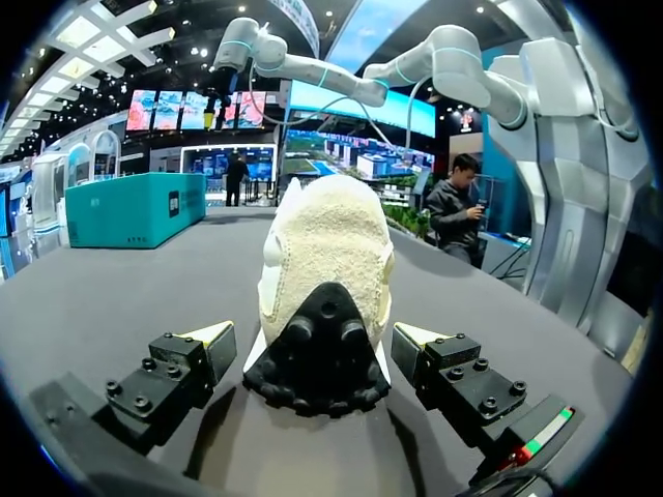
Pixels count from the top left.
Query: Quick one: depth of pixel (203, 247), in millimetres? Answer in JSON.
Result: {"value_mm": 355}
Query: Find the distance between pixel (282, 364) and the camera. (Unit: millimetres) Answer in JSON.
Result: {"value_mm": 92}
Query: What's the range from the camera to pixel (192, 319), in millimetres? Answer in JSON.
Result: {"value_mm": 165}
Query: If you stretched a string from pixel (336, 107) straight to pixel (316, 310), how long would it be, in millimetres? Answer in JSON.
Result: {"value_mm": 2718}
Query: Is pixel (316, 310) nearer to the camera than pixel (336, 107), or the other way round? Answer in JSON.
Result: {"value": "pixel (316, 310)"}
Query: Which of the two, pixel (205, 311) or pixel (183, 350), is further from the camera? Answer in JSON.
Result: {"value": "pixel (205, 311)"}
